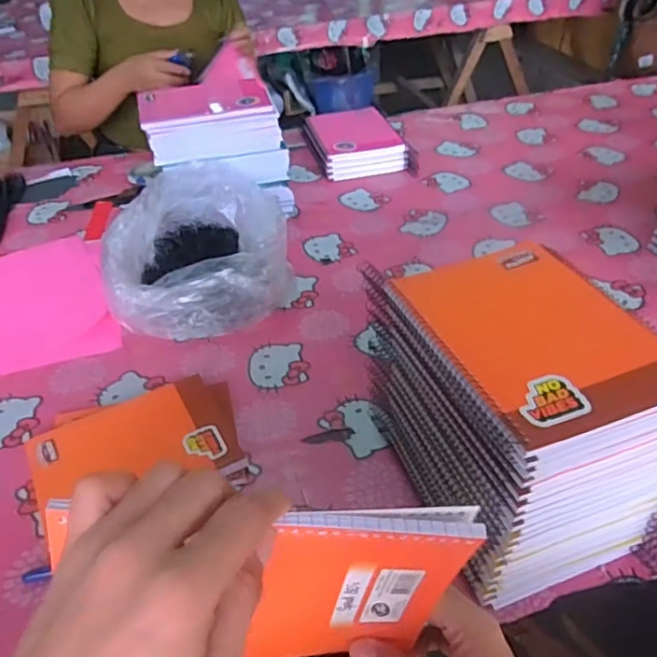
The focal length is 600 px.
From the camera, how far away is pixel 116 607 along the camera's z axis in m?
0.21

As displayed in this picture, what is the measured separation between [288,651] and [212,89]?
3.477 ft

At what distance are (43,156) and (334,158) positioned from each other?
1.69 metres

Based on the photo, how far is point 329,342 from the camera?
2.569 ft

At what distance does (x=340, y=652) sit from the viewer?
36.3 centimetres

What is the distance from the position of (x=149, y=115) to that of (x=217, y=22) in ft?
1.20

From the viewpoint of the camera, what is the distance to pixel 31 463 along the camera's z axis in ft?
2.07

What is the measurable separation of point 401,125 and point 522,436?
3.507 feet

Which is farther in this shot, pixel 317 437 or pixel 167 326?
pixel 167 326

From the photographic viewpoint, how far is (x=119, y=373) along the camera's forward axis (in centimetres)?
75.8

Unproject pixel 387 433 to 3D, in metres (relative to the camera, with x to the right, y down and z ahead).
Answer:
(0.064, 0.113, 0.646)

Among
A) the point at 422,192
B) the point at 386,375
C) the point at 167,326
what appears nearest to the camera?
the point at 386,375

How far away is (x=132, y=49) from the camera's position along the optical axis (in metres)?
1.32

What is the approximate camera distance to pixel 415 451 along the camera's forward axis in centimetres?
57.3

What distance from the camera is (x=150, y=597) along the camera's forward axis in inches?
8.34

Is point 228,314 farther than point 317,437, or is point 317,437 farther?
point 228,314

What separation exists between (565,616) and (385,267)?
1.775 feet

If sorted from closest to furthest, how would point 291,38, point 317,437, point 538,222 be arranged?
1. point 317,437
2. point 538,222
3. point 291,38

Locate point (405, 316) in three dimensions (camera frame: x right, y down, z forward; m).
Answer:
(0.062, -0.009, 0.484)

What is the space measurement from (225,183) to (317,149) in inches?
13.48

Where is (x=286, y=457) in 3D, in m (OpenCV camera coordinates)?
(-0.044, 0.138, 0.641)

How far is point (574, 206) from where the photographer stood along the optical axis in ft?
3.38

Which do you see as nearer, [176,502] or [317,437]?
[176,502]
